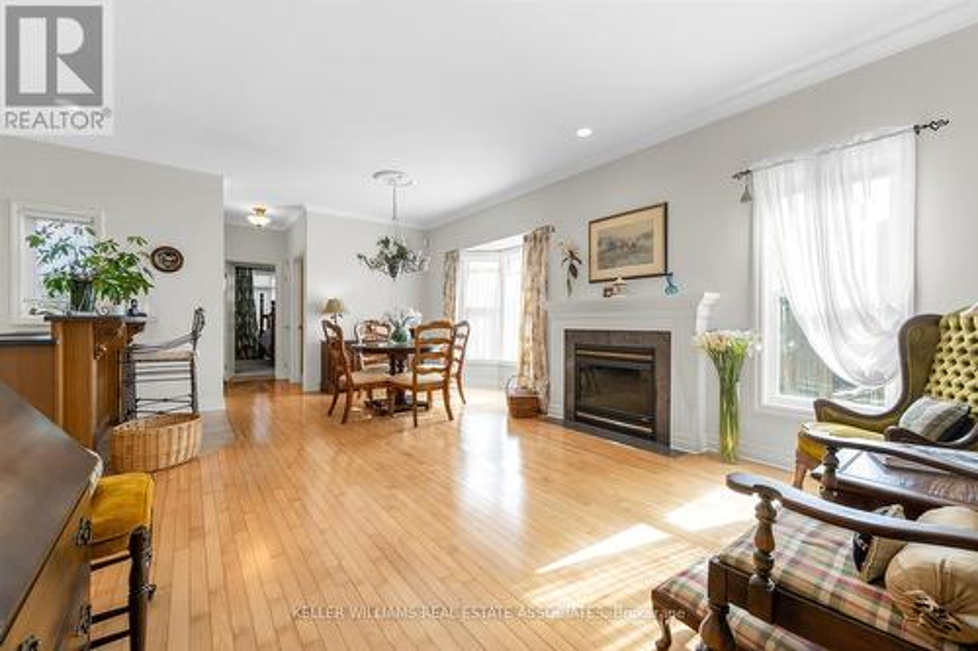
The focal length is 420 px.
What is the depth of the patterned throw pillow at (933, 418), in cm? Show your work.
Edge pixels: (900, 418), (968, 418)
True size ≈ 31.9 cm
Apparent size = 968 - 900 = 68 px
Depth = focal length × true size / apparent size = 420 × 31.9 / 68 = 197.0 cm
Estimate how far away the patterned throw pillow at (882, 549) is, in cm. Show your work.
Edge pixels: (902, 507), (857, 575)
True size ≈ 17.3 cm
Apparent size = √((902 - 857)² + (575 - 507)²) = 82 px
Depth = focal length × true size / apparent size = 420 × 17.3 / 82 = 88.6 cm
